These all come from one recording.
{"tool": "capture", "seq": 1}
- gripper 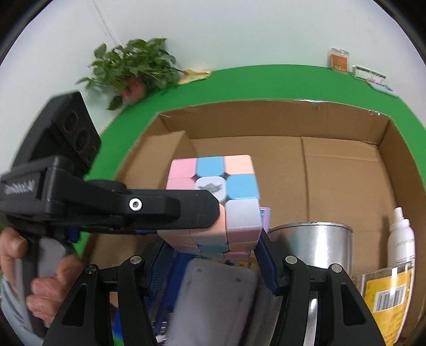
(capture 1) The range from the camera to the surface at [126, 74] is 22 in.
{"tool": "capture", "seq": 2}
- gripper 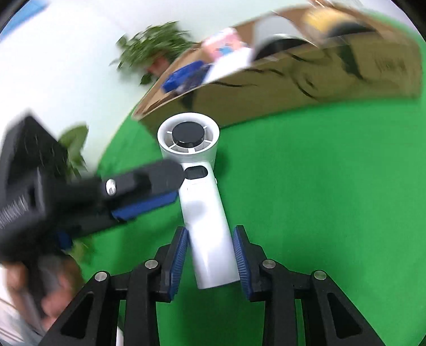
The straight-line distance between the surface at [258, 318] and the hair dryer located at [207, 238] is 3 in.
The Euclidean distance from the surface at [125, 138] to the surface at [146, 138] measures 9 in.
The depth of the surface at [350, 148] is 5 in.
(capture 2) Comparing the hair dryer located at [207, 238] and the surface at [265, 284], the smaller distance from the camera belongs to the surface at [265, 284].
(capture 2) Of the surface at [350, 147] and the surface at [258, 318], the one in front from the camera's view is the surface at [258, 318].
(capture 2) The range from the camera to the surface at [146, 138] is 18 in.
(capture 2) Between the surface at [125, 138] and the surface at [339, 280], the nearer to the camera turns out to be the surface at [339, 280].
